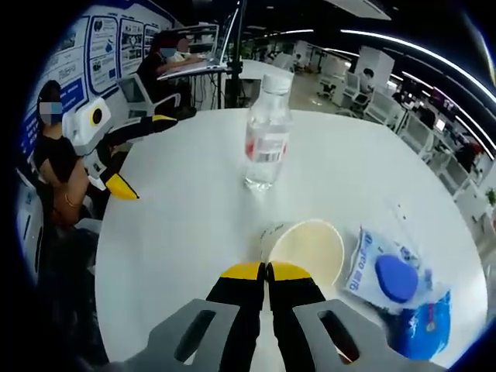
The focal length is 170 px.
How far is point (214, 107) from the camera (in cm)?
156.9
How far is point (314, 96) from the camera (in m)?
3.69
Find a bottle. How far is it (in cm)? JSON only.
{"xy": [269, 116], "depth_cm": 17.9}
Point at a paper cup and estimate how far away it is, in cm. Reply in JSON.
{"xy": [321, 249], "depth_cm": 13.0}
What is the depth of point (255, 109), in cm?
18.4
